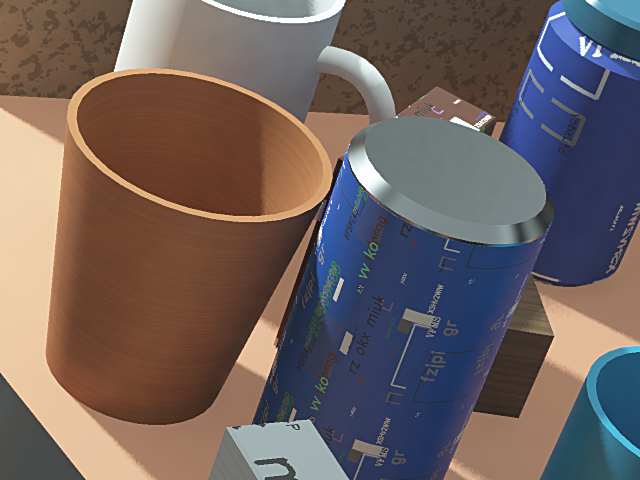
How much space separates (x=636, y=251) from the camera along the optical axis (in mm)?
865

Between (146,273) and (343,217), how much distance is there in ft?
0.213

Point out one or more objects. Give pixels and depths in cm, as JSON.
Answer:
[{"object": "can", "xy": [407, 295], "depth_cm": 60.9}]

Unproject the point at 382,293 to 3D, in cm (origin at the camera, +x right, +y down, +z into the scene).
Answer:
(1.9, 1.6, 61.2)

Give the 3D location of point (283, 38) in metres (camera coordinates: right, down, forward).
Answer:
(-0.013, -0.071, 0.718)

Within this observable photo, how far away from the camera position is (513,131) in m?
0.804

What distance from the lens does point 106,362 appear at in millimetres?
660

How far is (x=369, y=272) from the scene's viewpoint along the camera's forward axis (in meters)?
0.612

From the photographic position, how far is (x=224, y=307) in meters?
0.646

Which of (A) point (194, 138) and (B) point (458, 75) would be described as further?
(B) point (458, 75)

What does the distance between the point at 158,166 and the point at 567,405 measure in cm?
18.0

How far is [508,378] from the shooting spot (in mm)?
729

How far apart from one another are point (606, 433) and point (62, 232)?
0.184 m

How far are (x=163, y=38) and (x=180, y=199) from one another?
0.202 ft

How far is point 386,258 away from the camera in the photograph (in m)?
0.607

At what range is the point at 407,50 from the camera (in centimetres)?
88.1

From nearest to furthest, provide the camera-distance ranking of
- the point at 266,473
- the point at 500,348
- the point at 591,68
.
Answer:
the point at 266,473 → the point at 500,348 → the point at 591,68

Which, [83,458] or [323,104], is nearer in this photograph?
[83,458]
